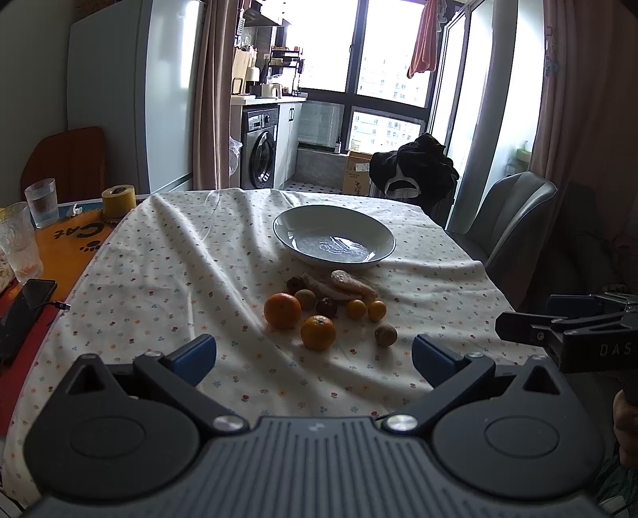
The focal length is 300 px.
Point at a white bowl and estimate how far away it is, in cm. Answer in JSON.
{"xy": [326, 236], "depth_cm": 53.9}
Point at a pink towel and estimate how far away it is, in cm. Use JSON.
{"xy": [424, 58], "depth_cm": 166.5}
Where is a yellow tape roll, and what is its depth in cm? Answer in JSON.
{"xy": [118, 200], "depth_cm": 52.3}
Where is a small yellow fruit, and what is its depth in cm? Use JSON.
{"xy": [355, 308], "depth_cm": 36.9}
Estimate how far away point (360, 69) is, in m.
2.432
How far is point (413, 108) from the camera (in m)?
2.517
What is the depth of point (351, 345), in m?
0.339
